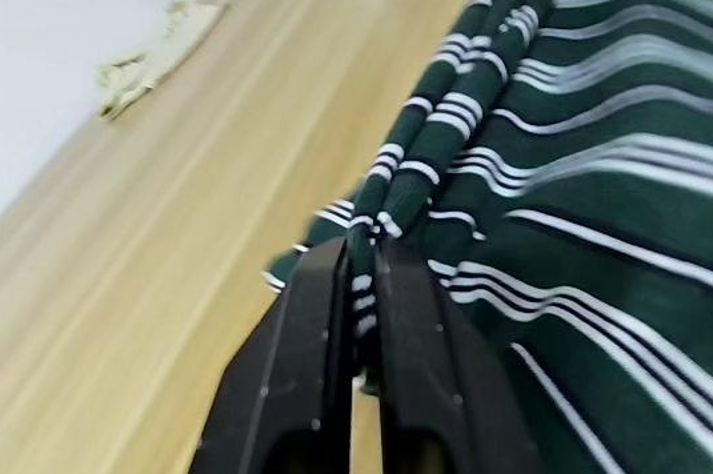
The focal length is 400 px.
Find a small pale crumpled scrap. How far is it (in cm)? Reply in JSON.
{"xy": [160, 53], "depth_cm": 58.3}
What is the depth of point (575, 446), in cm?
7.5
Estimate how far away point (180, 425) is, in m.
0.166
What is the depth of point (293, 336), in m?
0.064
